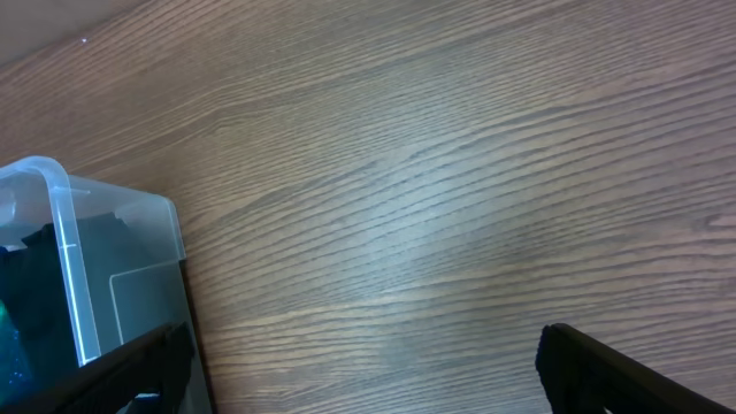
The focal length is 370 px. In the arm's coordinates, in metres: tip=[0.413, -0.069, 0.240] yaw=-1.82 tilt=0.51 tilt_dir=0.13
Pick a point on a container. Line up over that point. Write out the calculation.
Container: pixel (93, 254)
Spot straight below the gripper: (422, 255)
Gap right in the image ≈ -0.239 m
Gap up in the image ≈ 0.004 m
Image right, in the arm's axes = (cos(yaw), sin(yaw)) = (cos(-1.82), sin(-1.82)) = (-0.247, -0.969)
Image up, in the arm's axes = (-sin(yaw), cos(yaw)) = (0.969, -0.247)
Move = gap right × image right + gap up × image up = -0.239 × (-0.247, -0.969) + 0.004 × (0.969, -0.247) = (0.063, 0.231) m
Goal = tip + move = (0.413, -0.069) + (0.063, 0.231) = (0.476, 0.162) m
Length of the move = √(0.063² + 0.231²) = 0.239 m
Lined up before the move (within 0.02 m)? 0.239 ≥ 0.02, so no
